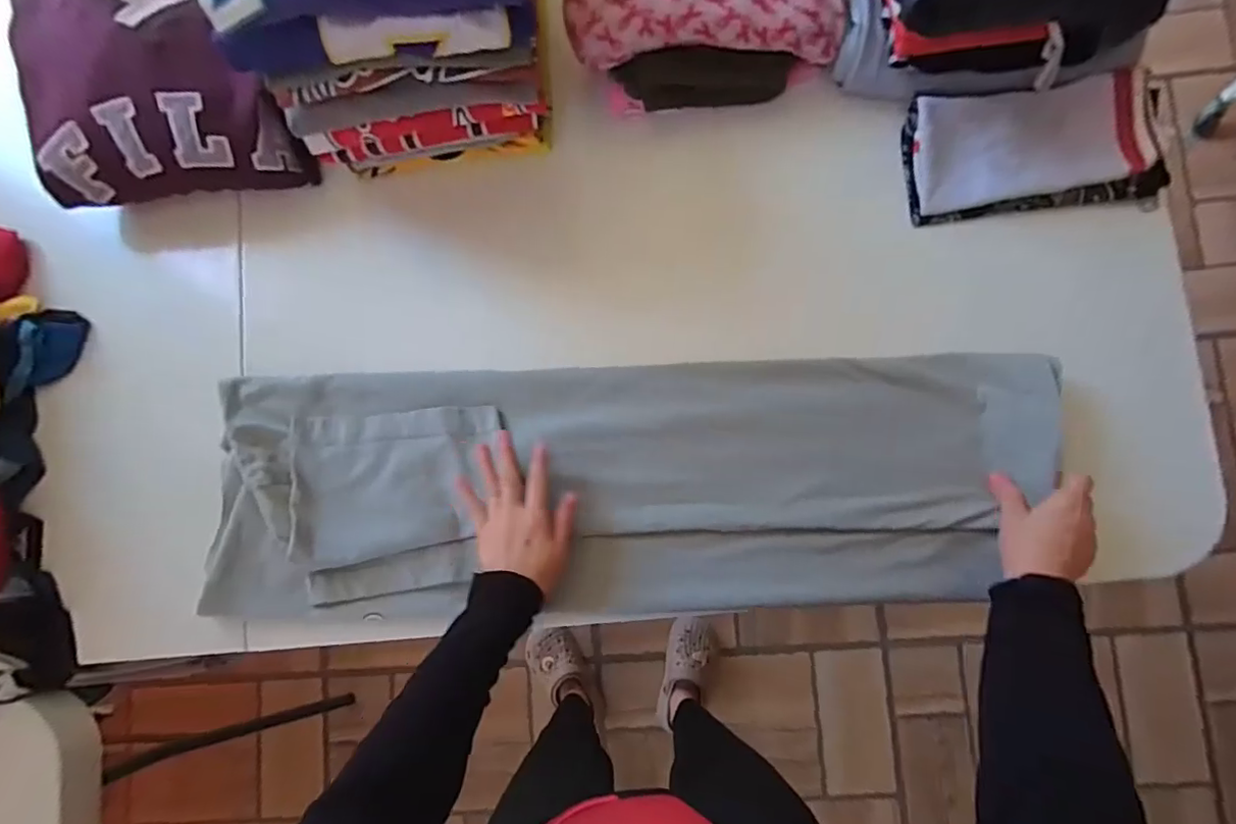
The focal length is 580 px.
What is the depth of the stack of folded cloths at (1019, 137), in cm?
54.1
